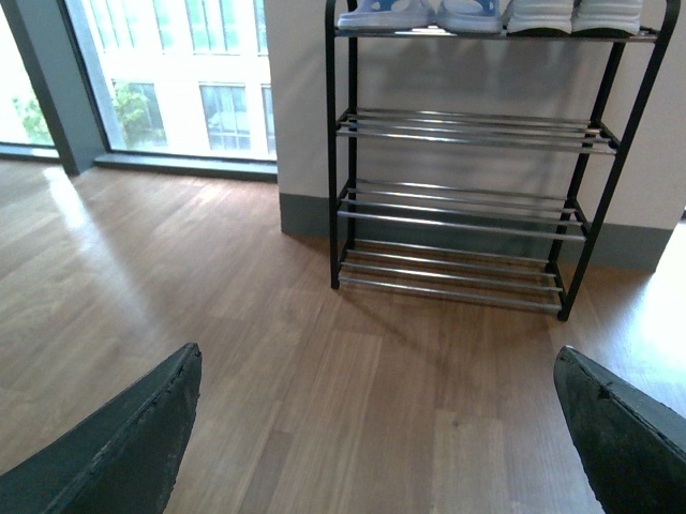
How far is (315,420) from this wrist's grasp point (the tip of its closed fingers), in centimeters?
66.3

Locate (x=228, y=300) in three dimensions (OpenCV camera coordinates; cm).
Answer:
(-26.3, 8.8, 98.2)

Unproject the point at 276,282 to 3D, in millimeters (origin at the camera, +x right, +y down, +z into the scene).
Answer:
(-162, 48, 1031)

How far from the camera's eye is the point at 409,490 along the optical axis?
61.4cm

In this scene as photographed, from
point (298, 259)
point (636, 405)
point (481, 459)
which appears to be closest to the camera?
point (636, 405)

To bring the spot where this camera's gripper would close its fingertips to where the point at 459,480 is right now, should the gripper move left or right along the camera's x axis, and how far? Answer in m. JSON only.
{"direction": "right", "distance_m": 0.163}

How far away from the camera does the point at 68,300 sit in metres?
0.995

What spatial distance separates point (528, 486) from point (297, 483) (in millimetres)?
336

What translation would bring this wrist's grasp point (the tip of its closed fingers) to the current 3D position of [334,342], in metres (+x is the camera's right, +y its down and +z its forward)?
(-0.025, 0.139, 0.761)

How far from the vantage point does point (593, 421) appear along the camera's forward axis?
84 millimetres

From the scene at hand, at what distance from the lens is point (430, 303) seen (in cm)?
95.3

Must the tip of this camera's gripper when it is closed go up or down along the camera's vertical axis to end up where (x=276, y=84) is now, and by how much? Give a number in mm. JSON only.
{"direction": "up", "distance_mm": 442}

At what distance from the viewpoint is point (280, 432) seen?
0.699 m

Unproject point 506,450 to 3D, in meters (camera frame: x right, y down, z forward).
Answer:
(0.254, 0.293, 0.659)

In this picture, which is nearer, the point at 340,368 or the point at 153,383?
the point at 153,383

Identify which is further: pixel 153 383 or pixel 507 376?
pixel 507 376

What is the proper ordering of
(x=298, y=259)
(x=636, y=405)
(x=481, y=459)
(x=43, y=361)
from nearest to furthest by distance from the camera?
1. (x=636, y=405)
2. (x=481, y=459)
3. (x=43, y=361)
4. (x=298, y=259)

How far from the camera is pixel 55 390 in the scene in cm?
77.9

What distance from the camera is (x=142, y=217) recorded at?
132.1 cm

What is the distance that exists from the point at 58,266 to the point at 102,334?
35.4cm

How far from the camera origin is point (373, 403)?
740 millimetres

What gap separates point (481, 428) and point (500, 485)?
0.095 metres

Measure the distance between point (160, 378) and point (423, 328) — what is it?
838 mm

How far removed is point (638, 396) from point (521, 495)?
0.637 metres

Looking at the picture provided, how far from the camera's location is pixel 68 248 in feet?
3.872

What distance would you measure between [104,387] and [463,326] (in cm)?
70.9

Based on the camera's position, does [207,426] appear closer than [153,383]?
No
